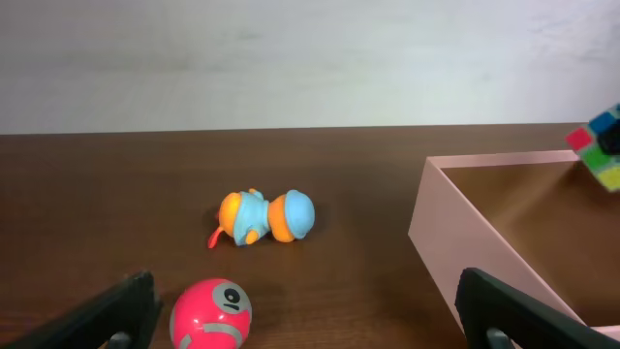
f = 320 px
[INFO] pixel (x=427, y=325) distance from viewpoint (centimeters): 26.8
[INFO] range to pixel (x=120, y=49) (centimeters): 52.8
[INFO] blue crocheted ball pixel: Not in this picture.
